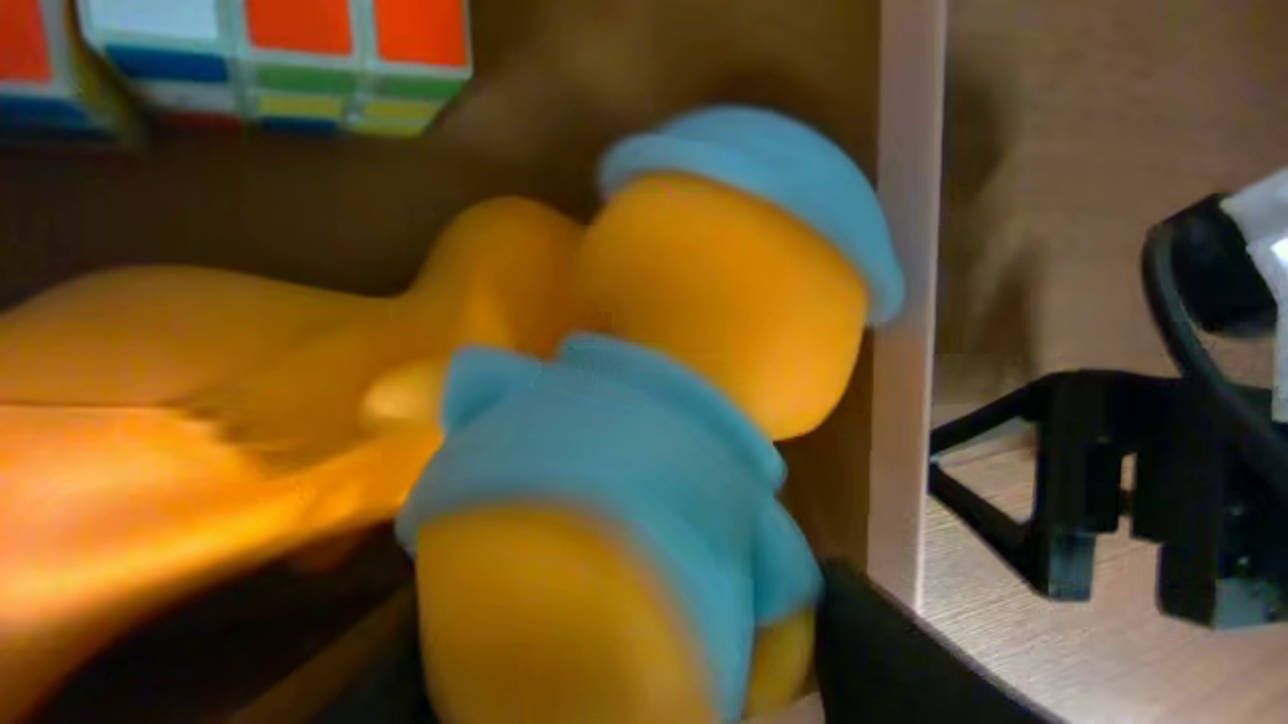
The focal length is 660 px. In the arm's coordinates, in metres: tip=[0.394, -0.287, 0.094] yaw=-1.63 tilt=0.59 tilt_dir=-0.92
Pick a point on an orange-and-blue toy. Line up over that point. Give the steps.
Orange-and-blue toy: pixel (685, 403)
Spot straight below the gripper: (639, 594)
Gap right in the picture: about 0.001 m
Gap up in the picture: about 0.029 m
Picture right, in the arm's axes = (cos(yaw), sin(yaw)) = (cos(-1.63), sin(-1.63)) = (-0.059, -0.998)
Picture up, in the arm's axes = (-sin(yaw), cos(yaw)) = (0.998, -0.059)
Move = gap right * picture right + gap up * picture up = 0.001 * (-0.059, -0.998) + 0.029 * (0.998, -0.059) = (0.029, -0.003) m
Target = tip + move = (0.394, -0.287) + (0.029, -0.003) = (0.423, -0.290) m
Length of the move = sqrt(0.029^2 + (-0.003)^2) = 0.029 m
Lined up to begin with (within 0.02 m)? 0.029 >= 0.02, so no
